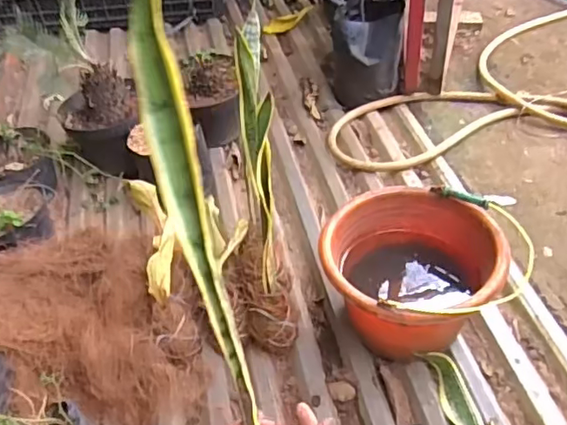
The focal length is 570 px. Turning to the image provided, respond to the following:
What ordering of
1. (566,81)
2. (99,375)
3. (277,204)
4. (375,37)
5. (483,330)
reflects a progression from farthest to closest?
(566,81)
(375,37)
(277,204)
(483,330)
(99,375)

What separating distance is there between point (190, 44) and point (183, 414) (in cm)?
130.6

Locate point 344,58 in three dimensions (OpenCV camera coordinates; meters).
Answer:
(0.153, -0.382, 1.435)

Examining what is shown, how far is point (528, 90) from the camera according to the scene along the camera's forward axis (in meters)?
1.549

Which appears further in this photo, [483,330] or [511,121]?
[511,121]

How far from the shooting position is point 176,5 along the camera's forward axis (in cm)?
178.9

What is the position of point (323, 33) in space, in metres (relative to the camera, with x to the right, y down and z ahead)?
(0.119, -0.533, 1.721)

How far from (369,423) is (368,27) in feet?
2.927

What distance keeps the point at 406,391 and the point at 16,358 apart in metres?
0.610

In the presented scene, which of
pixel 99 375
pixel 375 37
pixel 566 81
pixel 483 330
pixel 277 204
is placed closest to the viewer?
pixel 99 375

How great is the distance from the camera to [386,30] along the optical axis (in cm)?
136.0

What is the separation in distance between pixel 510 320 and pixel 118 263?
0.711 meters

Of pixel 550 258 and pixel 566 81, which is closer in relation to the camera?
pixel 550 258

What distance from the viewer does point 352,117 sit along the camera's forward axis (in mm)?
1441

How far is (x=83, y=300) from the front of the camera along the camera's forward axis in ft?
3.267

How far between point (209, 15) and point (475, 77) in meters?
0.859

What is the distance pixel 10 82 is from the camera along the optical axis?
5.402 ft

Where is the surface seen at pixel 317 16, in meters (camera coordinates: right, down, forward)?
(0.109, -0.620, 1.826)

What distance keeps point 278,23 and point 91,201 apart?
0.882 m

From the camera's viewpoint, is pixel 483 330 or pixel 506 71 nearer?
pixel 483 330

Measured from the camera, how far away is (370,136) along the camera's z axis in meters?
1.390

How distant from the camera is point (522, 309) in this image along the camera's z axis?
0.994 metres

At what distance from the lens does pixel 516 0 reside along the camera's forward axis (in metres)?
1.932
